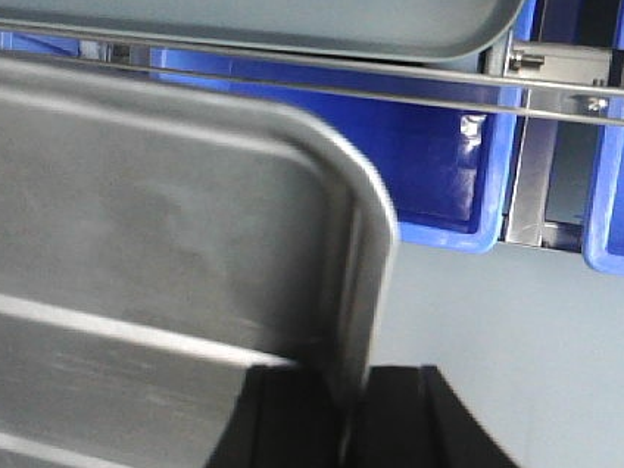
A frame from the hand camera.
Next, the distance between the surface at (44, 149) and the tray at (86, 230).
1.6 cm

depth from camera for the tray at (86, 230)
13.5 cm

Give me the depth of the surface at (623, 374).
99.6 cm

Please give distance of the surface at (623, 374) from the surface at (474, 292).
22.7 cm

